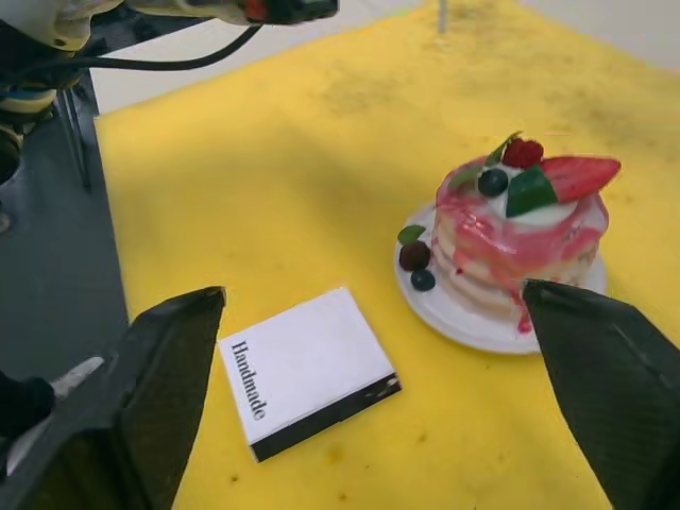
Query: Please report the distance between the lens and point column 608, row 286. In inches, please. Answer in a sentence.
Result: Point column 608, row 286 lies at roughly 9.8 in from the camera.
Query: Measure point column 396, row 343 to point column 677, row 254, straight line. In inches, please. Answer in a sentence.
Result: The distance separating point column 396, row 343 and point column 677, row 254 is roughly 7.3 in.
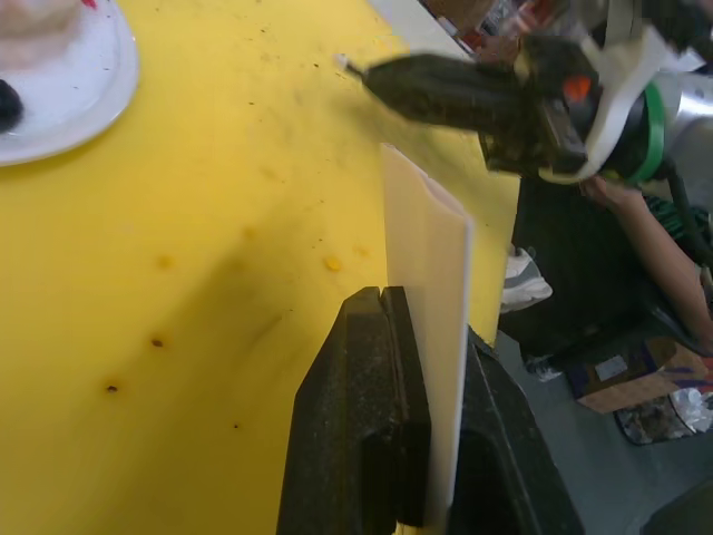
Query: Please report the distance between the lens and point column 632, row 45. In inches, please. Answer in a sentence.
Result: Point column 632, row 45 lies at roughly 7.2 in from the camera.
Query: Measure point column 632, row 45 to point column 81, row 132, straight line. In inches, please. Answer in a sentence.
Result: The distance separating point column 632, row 45 and point column 81, row 132 is roughly 8.2 in.
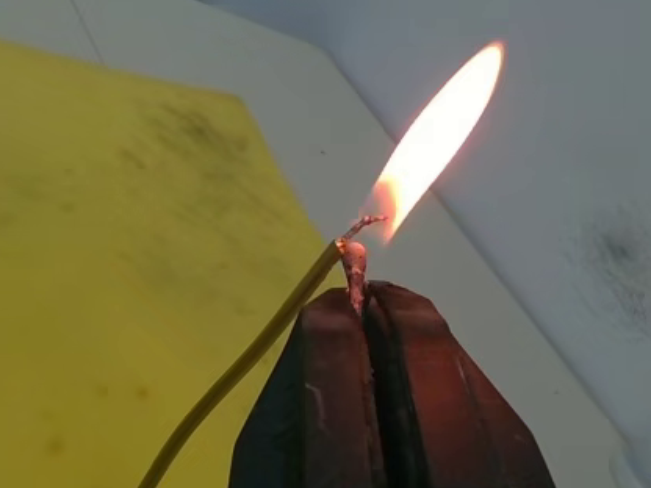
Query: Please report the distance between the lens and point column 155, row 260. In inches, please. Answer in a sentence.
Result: Point column 155, row 260 lies at roughly 13.2 in from the camera.
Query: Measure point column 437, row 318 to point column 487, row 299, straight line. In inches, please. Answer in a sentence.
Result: The distance separating point column 437, row 318 and point column 487, row 299 is roughly 21.4 in.
